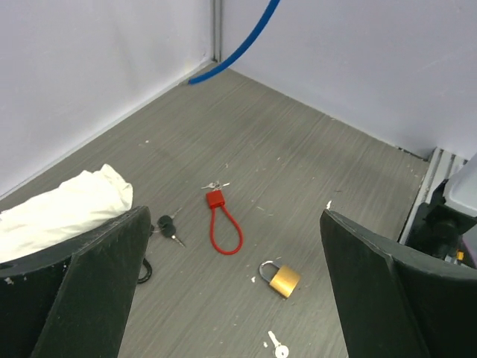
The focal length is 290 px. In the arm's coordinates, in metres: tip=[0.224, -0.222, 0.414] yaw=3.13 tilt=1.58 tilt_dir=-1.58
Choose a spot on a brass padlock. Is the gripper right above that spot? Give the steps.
Brass padlock: at (285, 280)
Spot straight below the gripper: (227, 354)
Gap right in the image ≈ 0.100 m
Gap up in the image ≈ 0.112 m
Image right, in the arm's axes = (cos(yaw), sin(yaw)) = (cos(3.13), sin(3.13)) = (-1.000, 0.012)
Image up, in the arm's axes = (-sin(yaw), cos(yaw)) = (-0.012, -1.000)
Move = gap right × image right + gap up × image up = 0.100 × (-1.000, 0.012) + 0.112 × (-0.012, -1.000) = (-0.101, -0.111) m
New position = tip + move = (0.224, -0.222) + (-0.101, -0.111) = (0.123, -0.333) m
Length of the move = √((-0.101)² + (-0.111)²) = 0.150 m
Lined up (within 0.02 m)? 0.150 ≥ 0.02, so no
